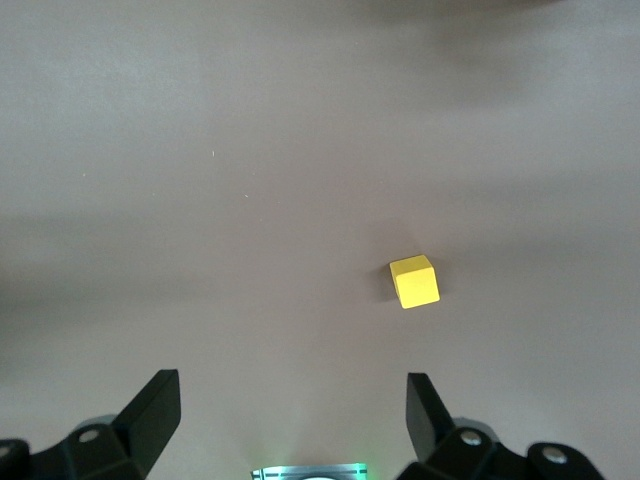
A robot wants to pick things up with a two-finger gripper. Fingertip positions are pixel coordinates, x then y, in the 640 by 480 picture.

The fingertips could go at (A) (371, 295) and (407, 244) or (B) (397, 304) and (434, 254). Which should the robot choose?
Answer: B

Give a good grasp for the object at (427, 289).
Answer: [[387, 284], [438, 272]]

